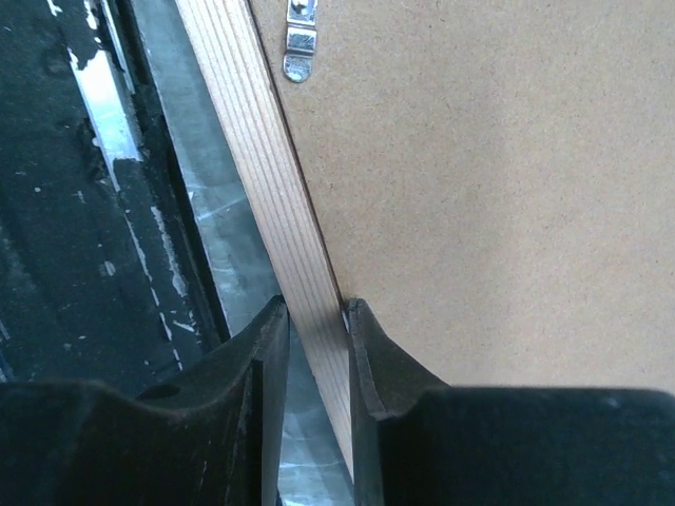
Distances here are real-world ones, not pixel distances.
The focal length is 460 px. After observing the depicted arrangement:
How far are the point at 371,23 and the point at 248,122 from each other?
46mm

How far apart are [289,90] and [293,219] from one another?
0.038 m

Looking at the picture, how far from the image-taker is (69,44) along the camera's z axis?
12.1 centimetres

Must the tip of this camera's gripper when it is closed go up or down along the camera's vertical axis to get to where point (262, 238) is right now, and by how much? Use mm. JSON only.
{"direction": "up", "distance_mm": 22}

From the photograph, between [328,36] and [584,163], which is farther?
[584,163]

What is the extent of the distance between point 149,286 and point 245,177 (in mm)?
51

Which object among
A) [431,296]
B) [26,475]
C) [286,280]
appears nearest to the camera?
[26,475]

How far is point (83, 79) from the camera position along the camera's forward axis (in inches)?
4.89

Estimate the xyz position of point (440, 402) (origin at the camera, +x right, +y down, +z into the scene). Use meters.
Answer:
(0.008, 0.011, 0.033)

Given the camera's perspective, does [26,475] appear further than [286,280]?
No

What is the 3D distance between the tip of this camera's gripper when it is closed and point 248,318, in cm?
2.9

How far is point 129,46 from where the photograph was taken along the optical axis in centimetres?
12.5

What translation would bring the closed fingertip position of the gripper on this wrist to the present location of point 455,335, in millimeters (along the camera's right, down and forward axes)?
(50, 13, 24)

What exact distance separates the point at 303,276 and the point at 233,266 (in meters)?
0.026

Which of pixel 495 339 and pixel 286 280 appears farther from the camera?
pixel 495 339

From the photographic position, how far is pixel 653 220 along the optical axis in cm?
17.3

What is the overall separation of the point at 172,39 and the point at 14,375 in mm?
117

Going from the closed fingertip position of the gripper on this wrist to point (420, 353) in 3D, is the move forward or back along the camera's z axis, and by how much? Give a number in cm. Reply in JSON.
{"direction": "forward", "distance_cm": 2.4}

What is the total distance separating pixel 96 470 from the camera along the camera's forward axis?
0.098 ft

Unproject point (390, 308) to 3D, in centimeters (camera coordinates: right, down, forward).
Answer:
(1.9, 2.0, 16.4)

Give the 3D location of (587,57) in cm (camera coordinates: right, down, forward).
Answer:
(8.0, -6.3, 14.5)

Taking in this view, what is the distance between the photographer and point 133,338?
153mm

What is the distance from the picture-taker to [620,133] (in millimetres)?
157

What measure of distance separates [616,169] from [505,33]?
0.214ft

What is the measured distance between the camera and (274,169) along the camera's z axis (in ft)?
0.434

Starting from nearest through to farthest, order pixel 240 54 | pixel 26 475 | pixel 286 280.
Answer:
pixel 26 475 → pixel 240 54 → pixel 286 280

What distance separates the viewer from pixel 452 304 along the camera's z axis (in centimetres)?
16.8
